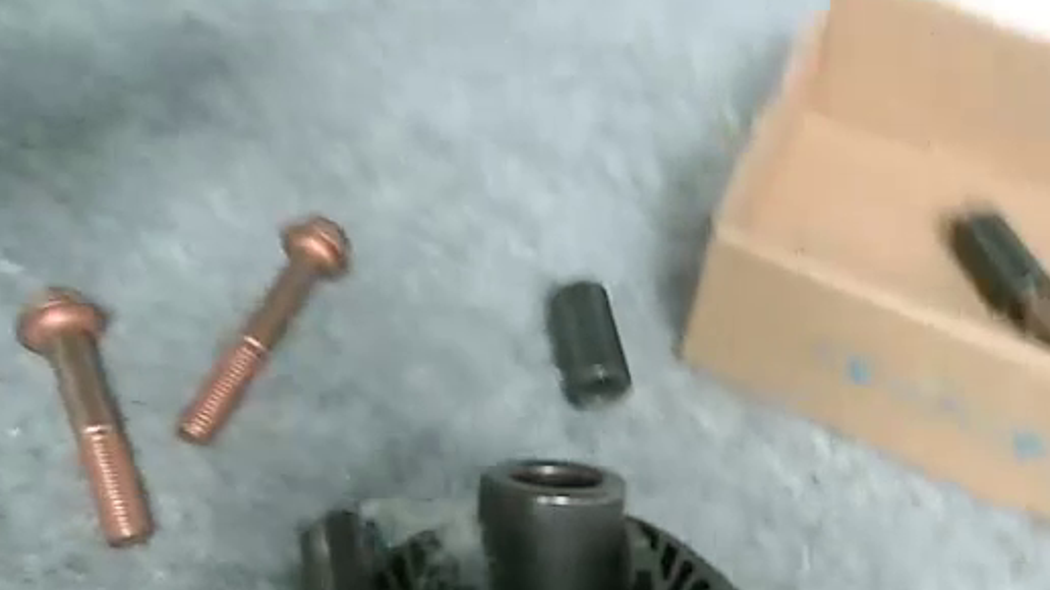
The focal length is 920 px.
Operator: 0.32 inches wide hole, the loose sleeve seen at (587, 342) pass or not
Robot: No.
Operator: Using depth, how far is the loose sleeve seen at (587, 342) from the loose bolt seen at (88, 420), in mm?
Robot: ~123 millimeters.
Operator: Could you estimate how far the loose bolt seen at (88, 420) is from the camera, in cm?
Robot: ~21.8 centimeters.
